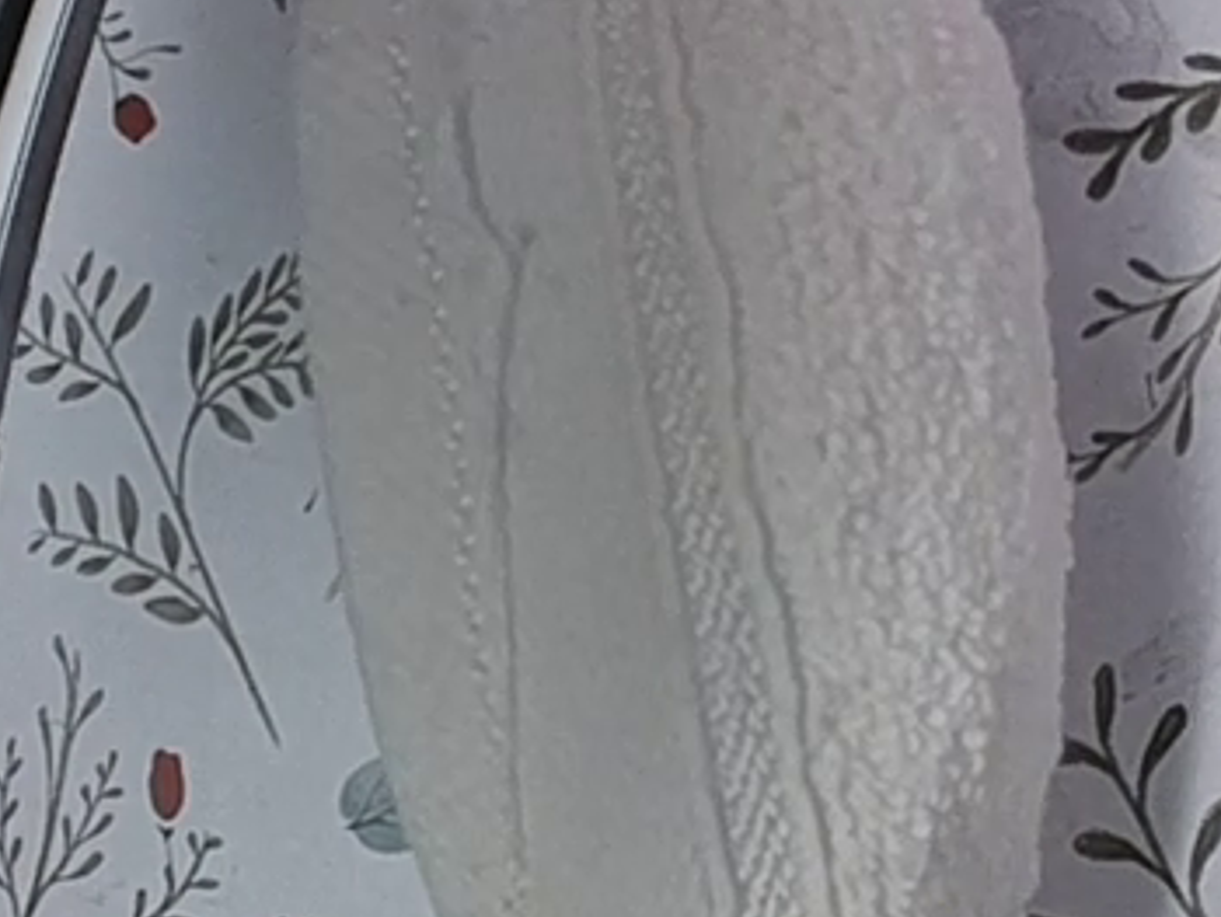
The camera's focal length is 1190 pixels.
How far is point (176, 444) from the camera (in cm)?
13.6
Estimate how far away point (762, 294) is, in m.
0.071
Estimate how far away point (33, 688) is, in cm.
13.5
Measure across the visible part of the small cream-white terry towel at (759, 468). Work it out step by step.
Physical size: about 4.8 cm
Opposite edges: (334, 509), (1056, 440)
Size in the image = sqrt((1056 - 334)^2 + (509 - 440)^2) = 725 px
